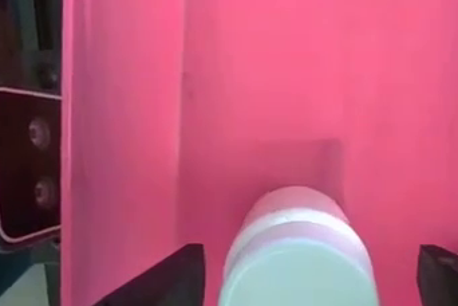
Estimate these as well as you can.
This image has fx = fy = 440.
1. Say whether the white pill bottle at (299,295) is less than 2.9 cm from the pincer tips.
yes
